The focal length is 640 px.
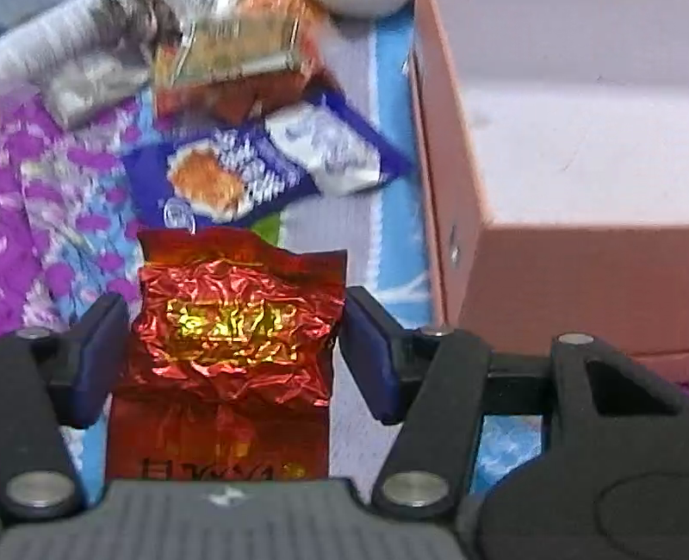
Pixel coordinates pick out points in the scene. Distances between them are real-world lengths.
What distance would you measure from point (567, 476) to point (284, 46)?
1.583ft

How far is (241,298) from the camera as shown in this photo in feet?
0.45

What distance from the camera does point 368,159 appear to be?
43.1 centimetres

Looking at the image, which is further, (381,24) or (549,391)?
(381,24)

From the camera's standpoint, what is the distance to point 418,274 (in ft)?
1.27

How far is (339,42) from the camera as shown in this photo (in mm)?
559

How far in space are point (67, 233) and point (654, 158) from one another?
0.43 metres

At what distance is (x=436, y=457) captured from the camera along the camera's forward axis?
71mm

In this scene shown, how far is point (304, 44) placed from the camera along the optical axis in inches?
19.97

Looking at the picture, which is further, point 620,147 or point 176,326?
point 620,147

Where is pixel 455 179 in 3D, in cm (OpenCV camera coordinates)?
(5.5, -4.8, 31.0)

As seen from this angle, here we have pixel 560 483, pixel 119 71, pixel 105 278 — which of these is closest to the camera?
pixel 560 483

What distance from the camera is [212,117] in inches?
18.66

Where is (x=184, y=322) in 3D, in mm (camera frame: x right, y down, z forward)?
(-33, 10, 133)

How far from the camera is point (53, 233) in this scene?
14.50 inches

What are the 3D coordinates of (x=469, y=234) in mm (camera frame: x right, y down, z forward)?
(53, -18, 266)

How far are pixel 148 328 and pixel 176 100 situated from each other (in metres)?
0.39

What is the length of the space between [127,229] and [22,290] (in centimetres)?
8.1

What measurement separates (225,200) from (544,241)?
0.23m

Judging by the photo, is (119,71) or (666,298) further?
(119,71)

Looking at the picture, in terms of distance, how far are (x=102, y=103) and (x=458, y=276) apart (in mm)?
346

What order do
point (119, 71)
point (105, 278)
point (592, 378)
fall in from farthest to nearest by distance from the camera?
point (119, 71) > point (105, 278) > point (592, 378)

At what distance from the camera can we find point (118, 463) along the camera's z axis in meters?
0.12
